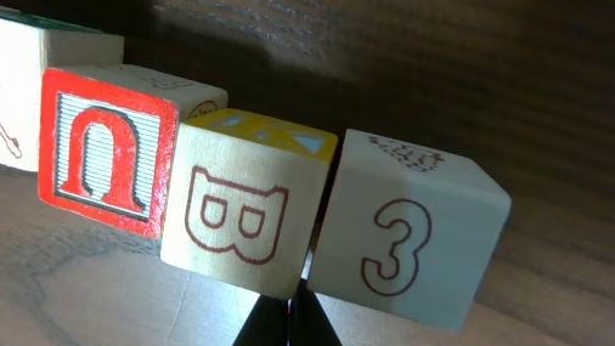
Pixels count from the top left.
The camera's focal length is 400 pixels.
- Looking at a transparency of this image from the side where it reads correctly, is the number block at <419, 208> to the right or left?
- right
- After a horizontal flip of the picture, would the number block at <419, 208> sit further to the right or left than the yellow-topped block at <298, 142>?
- left
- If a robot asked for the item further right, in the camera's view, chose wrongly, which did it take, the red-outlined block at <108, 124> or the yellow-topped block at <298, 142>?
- the red-outlined block
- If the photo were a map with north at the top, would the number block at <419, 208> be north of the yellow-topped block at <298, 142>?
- no
